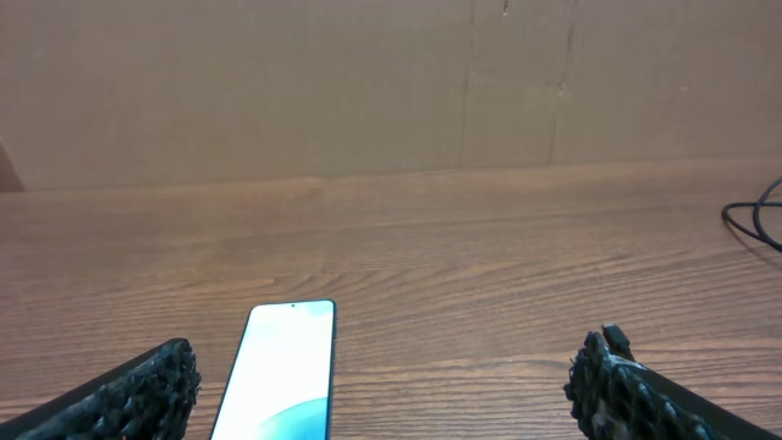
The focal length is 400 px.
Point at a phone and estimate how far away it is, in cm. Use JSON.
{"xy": [275, 407], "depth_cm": 26.9}
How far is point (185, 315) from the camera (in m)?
0.36
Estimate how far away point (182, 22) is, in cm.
51.3
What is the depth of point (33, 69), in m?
0.53
